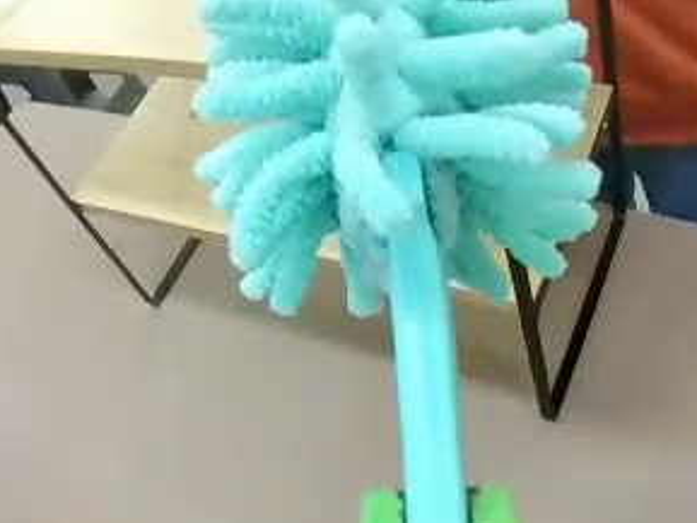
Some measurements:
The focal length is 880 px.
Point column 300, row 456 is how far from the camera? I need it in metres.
Somewhere near 0.674 m.
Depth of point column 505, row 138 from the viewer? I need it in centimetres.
Looks like 13.5 cm.
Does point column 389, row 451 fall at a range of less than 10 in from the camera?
no
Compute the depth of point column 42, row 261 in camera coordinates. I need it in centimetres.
About 88.4 cm.
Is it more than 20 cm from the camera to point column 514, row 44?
no
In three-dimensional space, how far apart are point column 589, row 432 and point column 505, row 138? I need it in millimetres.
It comes to 526 mm.
